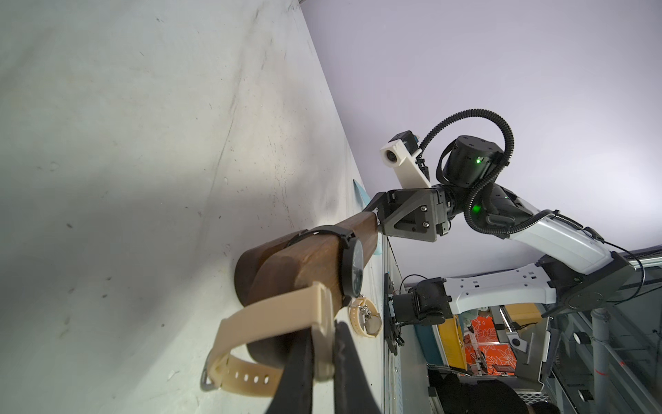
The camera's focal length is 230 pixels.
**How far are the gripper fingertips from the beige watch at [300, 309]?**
about 0.023 m

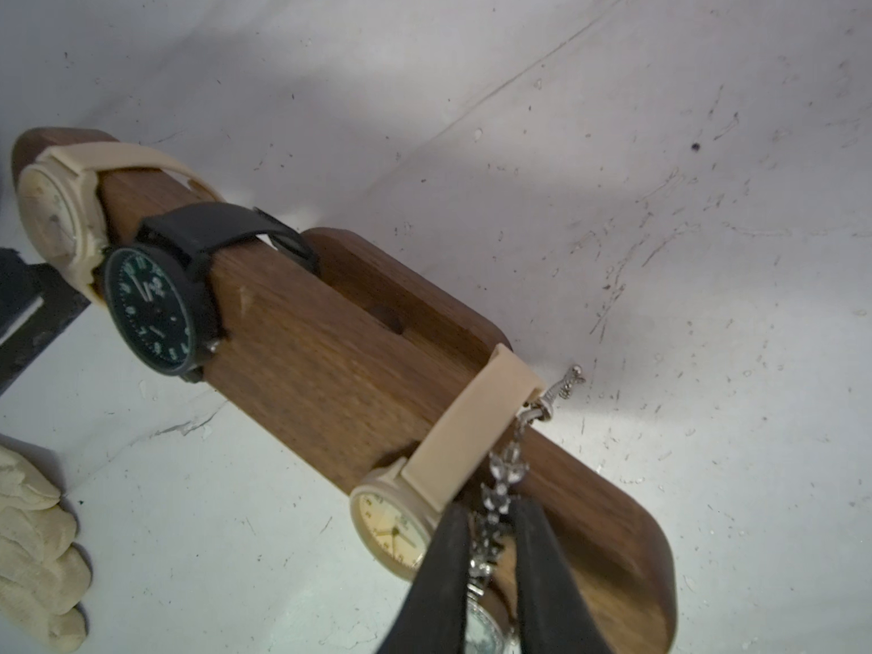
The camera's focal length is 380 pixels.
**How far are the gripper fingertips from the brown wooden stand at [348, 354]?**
about 0.056 m

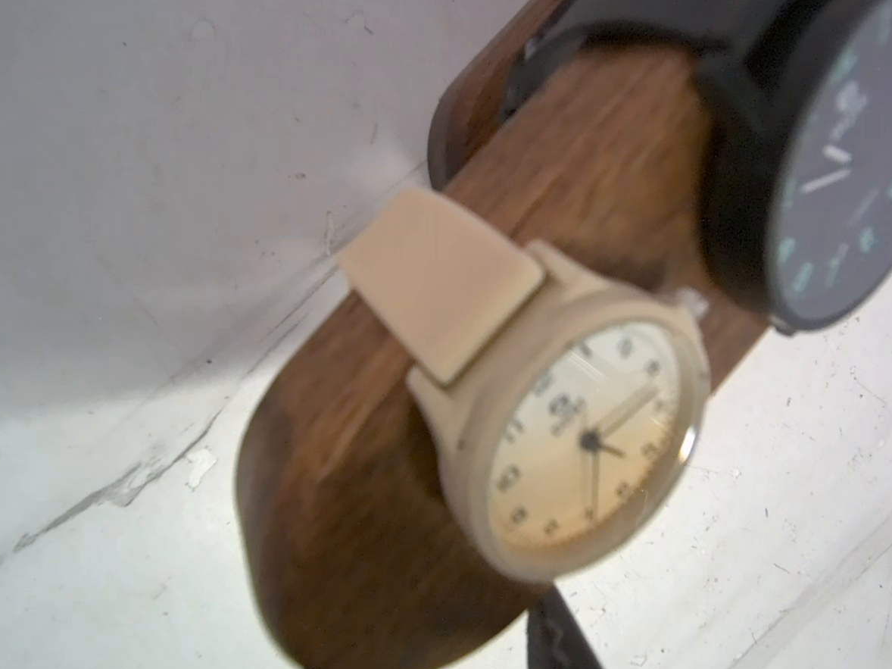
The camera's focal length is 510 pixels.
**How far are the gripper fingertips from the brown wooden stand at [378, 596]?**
about 0.044 m

